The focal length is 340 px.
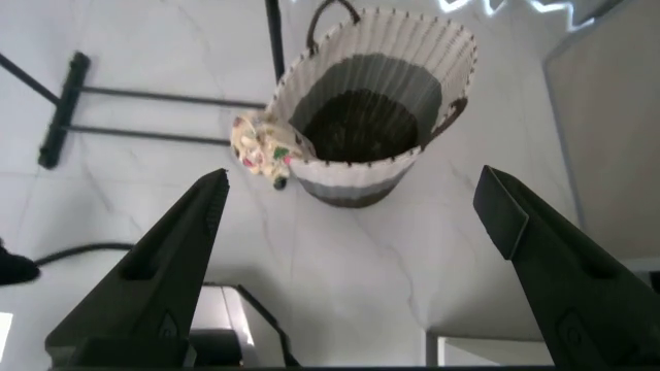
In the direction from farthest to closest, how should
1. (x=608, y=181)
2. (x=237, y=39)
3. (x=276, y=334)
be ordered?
(x=237, y=39), (x=608, y=181), (x=276, y=334)

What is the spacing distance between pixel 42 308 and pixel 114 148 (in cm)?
49.2

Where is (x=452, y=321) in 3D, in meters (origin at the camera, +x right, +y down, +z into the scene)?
(0.374, 0.408, 1.001)

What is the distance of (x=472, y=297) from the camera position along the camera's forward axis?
3.362ft

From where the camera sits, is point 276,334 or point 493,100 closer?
point 276,334

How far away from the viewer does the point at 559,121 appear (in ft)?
3.984

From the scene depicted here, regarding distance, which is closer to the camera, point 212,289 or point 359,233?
point 212,289

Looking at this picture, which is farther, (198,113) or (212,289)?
(198,113)

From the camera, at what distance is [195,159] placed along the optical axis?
1.072m

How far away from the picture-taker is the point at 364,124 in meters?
1.107

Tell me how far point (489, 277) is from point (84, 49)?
155.9cm

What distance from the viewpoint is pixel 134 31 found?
1.184 m

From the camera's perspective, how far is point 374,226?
1059 millimetres

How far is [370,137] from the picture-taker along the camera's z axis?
3.626ft

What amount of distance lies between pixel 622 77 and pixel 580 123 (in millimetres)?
175

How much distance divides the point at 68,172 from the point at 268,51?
30.09 inches

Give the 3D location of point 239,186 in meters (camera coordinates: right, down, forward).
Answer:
(-0.280, 0.000, 1.062)

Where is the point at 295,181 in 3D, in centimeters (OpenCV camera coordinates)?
(-10.5, -1.3, 107.7)

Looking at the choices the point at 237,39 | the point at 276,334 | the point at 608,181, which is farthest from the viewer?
the point at 237,39

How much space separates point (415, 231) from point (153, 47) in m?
1.105

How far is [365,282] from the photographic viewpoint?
39.82 inches

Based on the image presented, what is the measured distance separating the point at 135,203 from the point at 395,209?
81.1cm

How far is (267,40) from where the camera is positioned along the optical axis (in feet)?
4.010
